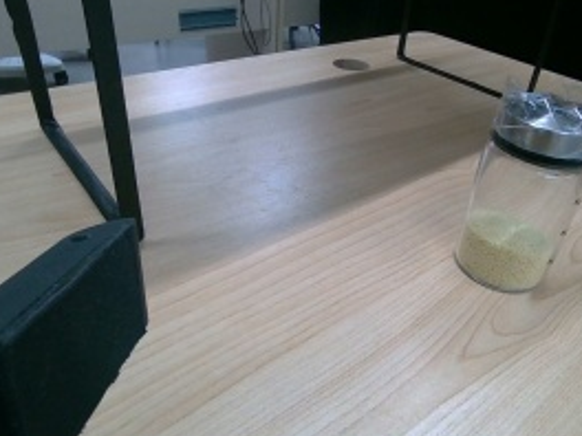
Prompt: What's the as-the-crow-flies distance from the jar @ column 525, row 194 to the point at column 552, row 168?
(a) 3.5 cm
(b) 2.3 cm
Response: b

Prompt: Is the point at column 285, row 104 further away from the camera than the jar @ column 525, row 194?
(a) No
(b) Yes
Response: b

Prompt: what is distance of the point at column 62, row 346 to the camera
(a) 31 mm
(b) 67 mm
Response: b

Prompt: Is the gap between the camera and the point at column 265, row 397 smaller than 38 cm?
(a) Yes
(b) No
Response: a

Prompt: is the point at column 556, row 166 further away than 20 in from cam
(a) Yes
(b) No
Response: b

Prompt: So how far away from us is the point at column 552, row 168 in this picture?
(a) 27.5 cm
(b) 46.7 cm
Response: a

